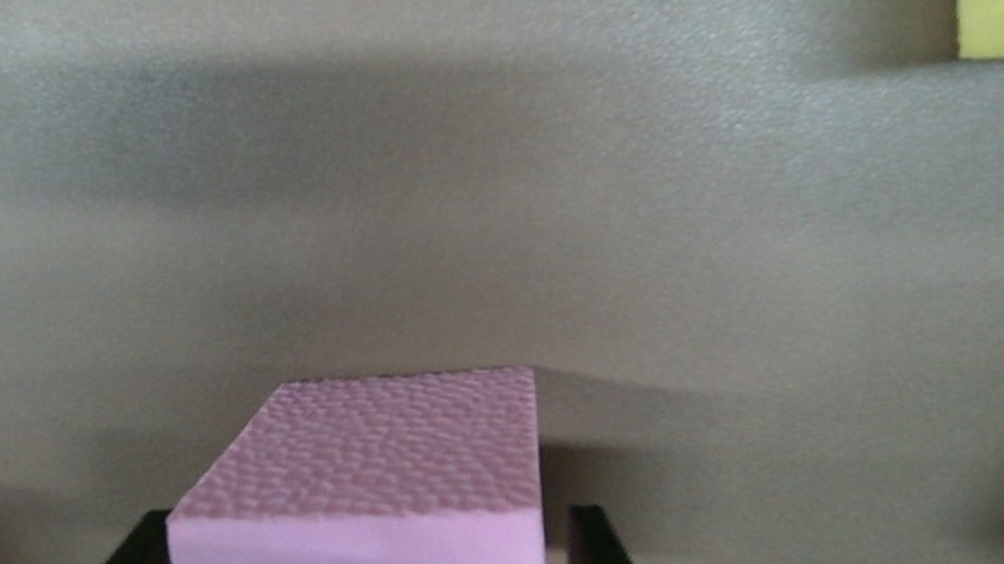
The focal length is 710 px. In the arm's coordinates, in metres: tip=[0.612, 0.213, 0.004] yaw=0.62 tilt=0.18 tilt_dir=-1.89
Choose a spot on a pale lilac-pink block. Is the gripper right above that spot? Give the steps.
Pale lilac-pink block: pixel (356, 550)
Where the gripper would land: (377, 522)
Offset right in the picture ≈ 0.007 m (measured parallel to the ground, though from here the point appears left of the landing spot)
Offset up in the picture ≈ 0.025 m (measured parallel to the ground, though from here the point appears below the landing spot)
Picture right, in the arm's axes = (cos(yaw), sin(yaw)) = (cos(0.62), sin(0.62)) = (0.814, 0.581)
Picture up, in the arm's axes = (-sin(yaw), cos(yaw)) = (-0.581, 0.814)
Move = offset right × picture right + offset up × picture up = 0.007 × (0.814, 0.581) + 0.025 × (-0.581, 0.814) = (-0.009, 0.024) m
Target = tip + move = (0.612, 0.213) + (-0.009, 0.024) = (0.603, 0.237) m
Length of the move = √((-0.009)² + 0.024²) = 0.026 m
Lined up (within 0.02 m)? 0.026 ≥ 0.02, so no
